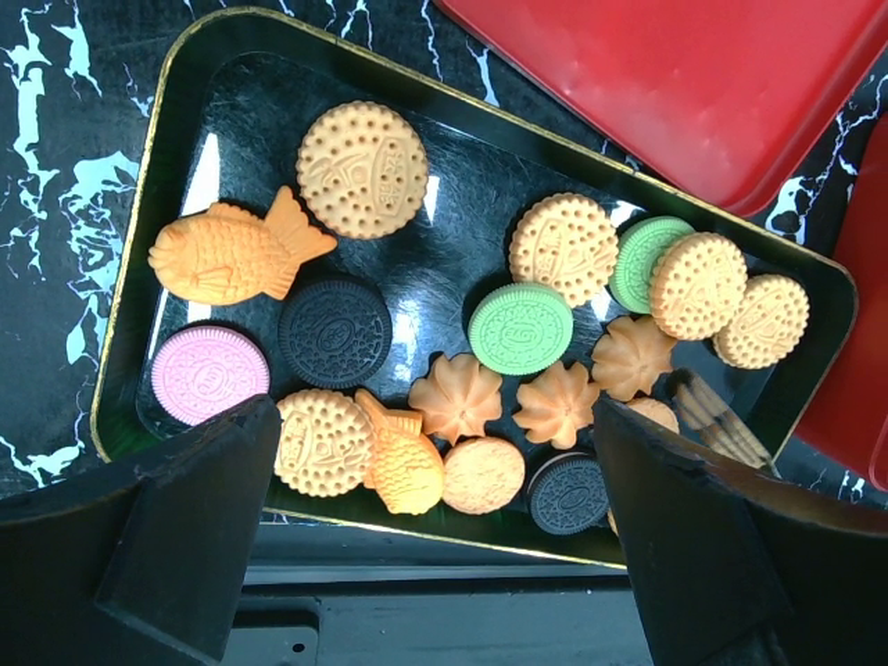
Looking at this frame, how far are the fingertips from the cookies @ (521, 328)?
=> 3.3 inches
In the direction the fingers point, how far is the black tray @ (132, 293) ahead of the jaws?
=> 2.1 inches
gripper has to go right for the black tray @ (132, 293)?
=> No
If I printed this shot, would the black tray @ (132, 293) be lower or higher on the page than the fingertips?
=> Higher
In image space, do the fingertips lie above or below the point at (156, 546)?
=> Above
